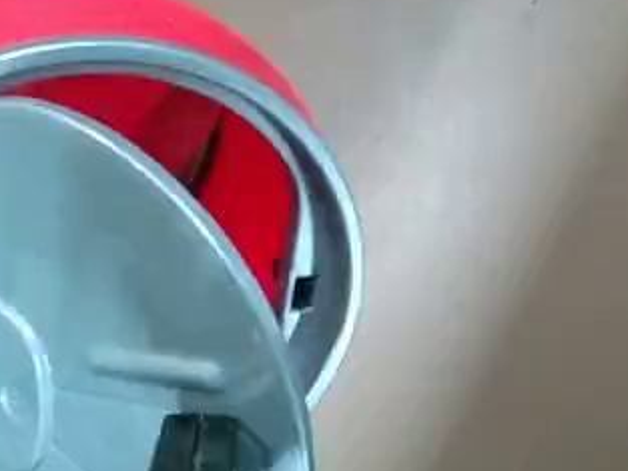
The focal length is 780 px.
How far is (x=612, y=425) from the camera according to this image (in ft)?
2.270

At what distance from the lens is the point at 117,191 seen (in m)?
0.157

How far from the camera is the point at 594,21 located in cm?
50.2

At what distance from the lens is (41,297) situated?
6.94 inches

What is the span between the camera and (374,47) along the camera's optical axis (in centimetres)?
45.0

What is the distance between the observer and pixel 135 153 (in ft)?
0.505

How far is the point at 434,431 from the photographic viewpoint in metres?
0.612

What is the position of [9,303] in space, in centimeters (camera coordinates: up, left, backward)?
(-1.6, 7.3, -18.1)

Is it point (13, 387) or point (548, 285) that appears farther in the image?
point (548, 285)

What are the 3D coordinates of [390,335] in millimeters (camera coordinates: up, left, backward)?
(-69, -52, -551)

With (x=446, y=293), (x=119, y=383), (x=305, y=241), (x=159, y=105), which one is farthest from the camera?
(x=446, y=293)

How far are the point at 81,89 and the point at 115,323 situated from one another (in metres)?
0.182

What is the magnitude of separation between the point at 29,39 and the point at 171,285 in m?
0.076

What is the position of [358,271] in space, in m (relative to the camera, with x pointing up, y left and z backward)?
(-0.011, -0.014, -0.251)

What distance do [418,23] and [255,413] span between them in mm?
345

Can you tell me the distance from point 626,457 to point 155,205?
2.214 ft

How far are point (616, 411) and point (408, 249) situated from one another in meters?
0.288

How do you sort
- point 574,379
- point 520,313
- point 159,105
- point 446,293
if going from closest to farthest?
point 159,105, point 446,293, point 520,313, point 574,379

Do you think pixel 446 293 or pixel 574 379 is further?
pixel 574 379

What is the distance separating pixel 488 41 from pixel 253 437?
376mm

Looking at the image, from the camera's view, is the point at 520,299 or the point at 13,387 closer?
the point at 13,387

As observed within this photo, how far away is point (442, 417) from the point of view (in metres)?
0.608

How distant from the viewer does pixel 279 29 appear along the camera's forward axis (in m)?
0.423
